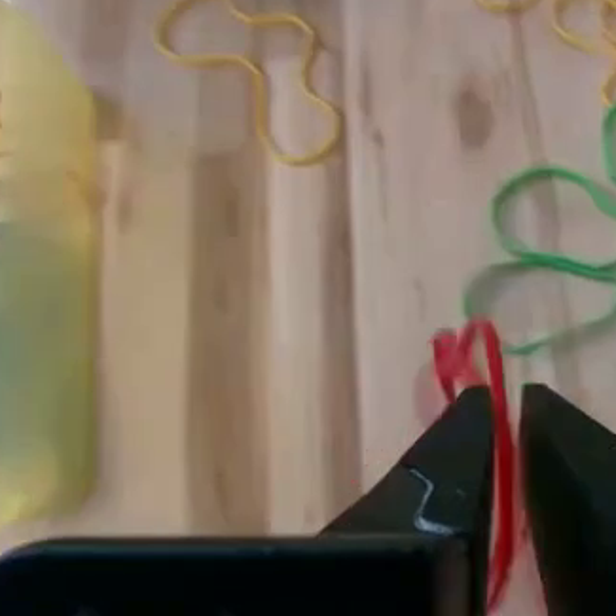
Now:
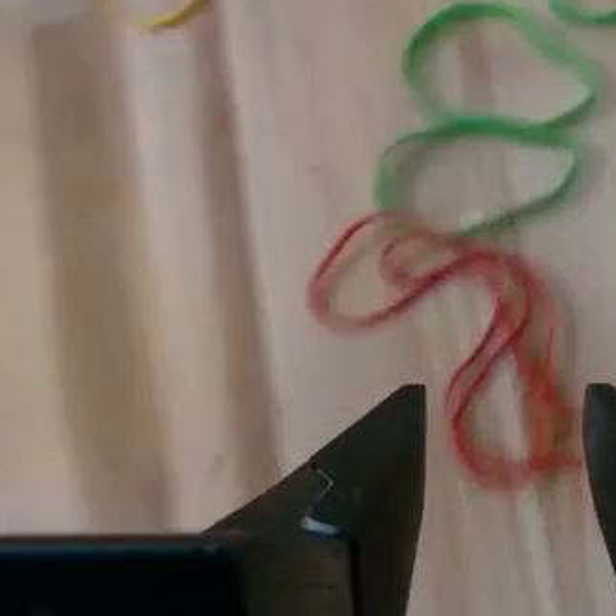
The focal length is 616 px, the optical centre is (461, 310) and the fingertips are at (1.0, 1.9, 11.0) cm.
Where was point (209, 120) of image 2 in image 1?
[332, 237]
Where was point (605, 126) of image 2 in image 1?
out of view
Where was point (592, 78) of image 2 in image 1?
out of view
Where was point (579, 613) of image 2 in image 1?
out of view
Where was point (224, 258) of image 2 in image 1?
[335, 348]
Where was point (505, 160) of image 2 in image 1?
[567, 291]
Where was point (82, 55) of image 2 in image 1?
[235, 179]
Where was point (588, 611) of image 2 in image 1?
out of view
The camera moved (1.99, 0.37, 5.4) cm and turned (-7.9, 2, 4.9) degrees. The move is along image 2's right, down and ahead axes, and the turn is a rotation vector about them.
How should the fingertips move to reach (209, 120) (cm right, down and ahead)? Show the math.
Same point in image 1: (332, 237)
Lens distortion: small
Corrected for the turn = (332, 237) rotated by (7.9, -2, -4.9) degrees = (296, 161)
Parallax in x = 296 - 209 = 87 px
Pixels from centre = 296 - 461 = -165 px
Depth = (focal length * move right - pixels from centre * move ahead) / parallax = (616 * 1.99 - (-165) * 5.4) / 87 = (1225.84 - (-891)) / 87 = 2116.84 / 87 = 24.3 cm
Right of the camera = (x - centre x) * depth / focal length = (209 - 461) * 24.3 / 616 = -9.9 cm
Down from the camera = (y - centre y) * depth / focal length = (120 - 310) * 24.3 / 616 = -7.5 cm
Offset = (right, down, depth) - fingertips = (-9.9, -7.5, 24.3) - (1.0, 1.9, 11.0) = (-10.9, -9.4, 13.3) cm
Between the fingers? no
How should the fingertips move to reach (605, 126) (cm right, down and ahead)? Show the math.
Same point in image 1: out of view, so can't triangulate
Estimated depth ~ 21.5 cm
Right of the camera = (x - centre x) * depth / focal length = (605 - 461) * 21.5 / 616 = 5.0 cm
Down from the camera = (y - centre y) * depth / focal length = (126 - 310) * 21.5 / 616 = -6.4 cm
Offset = (right, down, depth) - fingertips = (5.0, -6.4, 21.5) - (1.0, 1.9, 11.0) = (4.0, -8.3, 10.5) cm
Between the fingers? no
